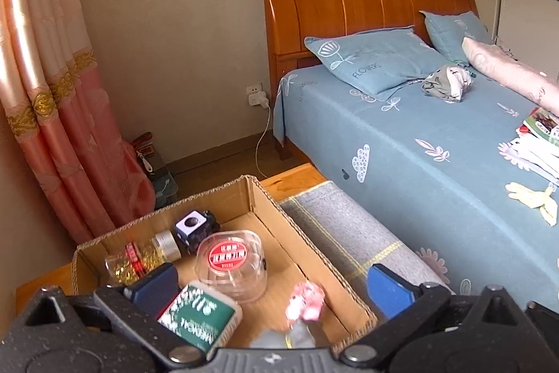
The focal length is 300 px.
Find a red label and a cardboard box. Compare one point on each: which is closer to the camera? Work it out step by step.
Red label: pixel (228, 254), depth ≈ 31.3 cm
Cardboard box: pixel (241, 205), depth ≈ 40.9 cm
Compare the depths: 31.3 < 40.9
Closer: red label
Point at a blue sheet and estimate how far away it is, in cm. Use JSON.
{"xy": [421, 162], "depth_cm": 68.3}
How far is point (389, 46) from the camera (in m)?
1.15
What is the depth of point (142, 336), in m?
0.07
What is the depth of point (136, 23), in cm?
94.7
